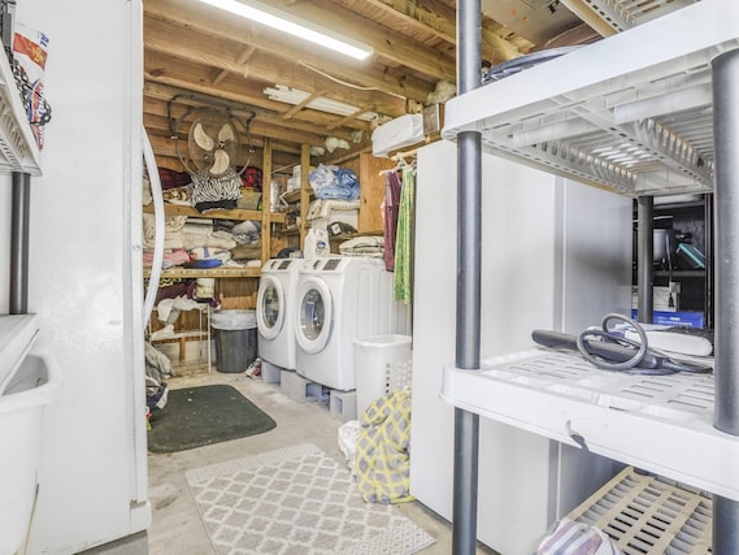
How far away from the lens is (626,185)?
116 cm

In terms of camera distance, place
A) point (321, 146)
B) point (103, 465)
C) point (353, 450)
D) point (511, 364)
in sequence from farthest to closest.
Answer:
point (321, 146) > point (353, 450) > point (103, 465) > point (511, 364)

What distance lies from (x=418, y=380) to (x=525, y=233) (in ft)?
2.63

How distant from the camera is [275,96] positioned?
3.90 meters

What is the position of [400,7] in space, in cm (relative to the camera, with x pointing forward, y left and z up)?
(267, -20, 170)

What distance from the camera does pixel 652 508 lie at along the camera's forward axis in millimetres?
1049

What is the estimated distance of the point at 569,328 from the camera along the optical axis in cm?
141

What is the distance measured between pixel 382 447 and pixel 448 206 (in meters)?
1.22

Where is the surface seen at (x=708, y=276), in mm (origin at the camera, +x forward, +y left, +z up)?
(2064, -1690, 6)

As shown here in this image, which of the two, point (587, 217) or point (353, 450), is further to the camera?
point (353, 450)

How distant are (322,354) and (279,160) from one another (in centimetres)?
334

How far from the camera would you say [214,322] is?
4460mm

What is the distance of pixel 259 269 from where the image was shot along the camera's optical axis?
4.87 metres

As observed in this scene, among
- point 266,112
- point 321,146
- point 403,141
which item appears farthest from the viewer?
point 321,146

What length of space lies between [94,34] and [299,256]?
341 cm

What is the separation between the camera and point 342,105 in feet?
13.3

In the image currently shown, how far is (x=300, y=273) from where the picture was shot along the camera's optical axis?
3719mm

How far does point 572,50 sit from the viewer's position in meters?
0.55

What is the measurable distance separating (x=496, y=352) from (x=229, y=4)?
235 centimetres

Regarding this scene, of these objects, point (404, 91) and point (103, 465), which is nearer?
point (103, 465)

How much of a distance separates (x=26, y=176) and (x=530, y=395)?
4.56 feet

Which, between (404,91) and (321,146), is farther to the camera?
(321,146)

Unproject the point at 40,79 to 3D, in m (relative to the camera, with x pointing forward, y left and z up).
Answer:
(1.12, 0.85, 0.51)
